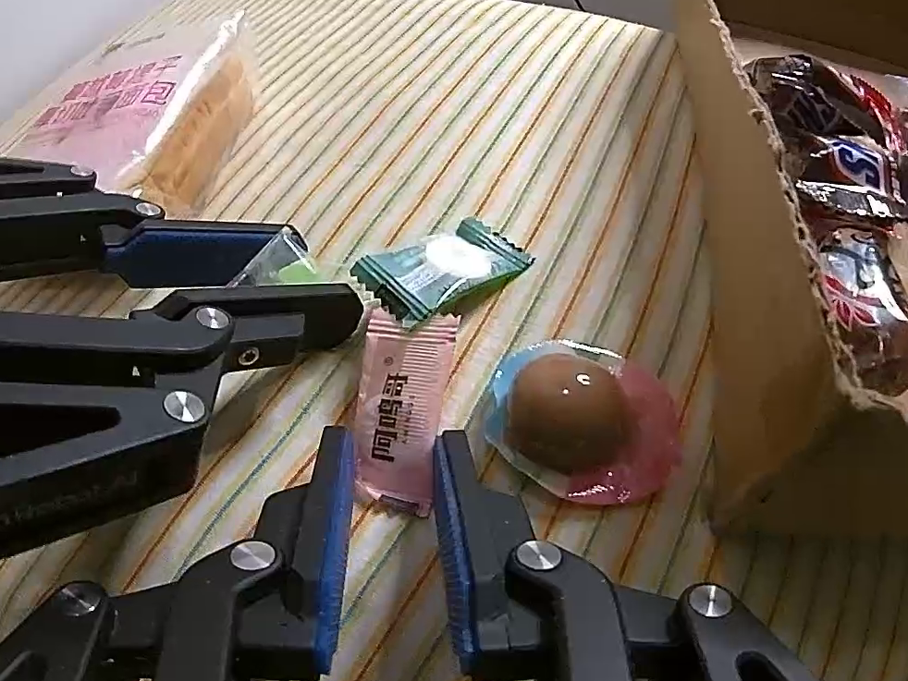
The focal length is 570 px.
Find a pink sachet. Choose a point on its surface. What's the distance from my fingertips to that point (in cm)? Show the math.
Where the fingertips would meet: at (391, 460), depth ≈ 12.9 cm
Pink sachet: at (406, 367), depth ≈ 13.2 cm
Ahead = object depth - fingertip depth = 13.2 - 12.9 = 0.3 cm
Right of the fingertips ≈ 0.4 cm
Down from the fingertips ≈ -2.2 cm
Straight-line distance = √(ahead² + right² + down²) = √(0.3² + 0.4² + (-2.2)²) = 2.3 cm
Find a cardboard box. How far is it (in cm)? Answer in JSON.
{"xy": [816, 451], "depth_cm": 6.5}
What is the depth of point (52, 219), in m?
0.12
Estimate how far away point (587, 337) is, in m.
0.14
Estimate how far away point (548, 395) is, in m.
0.12
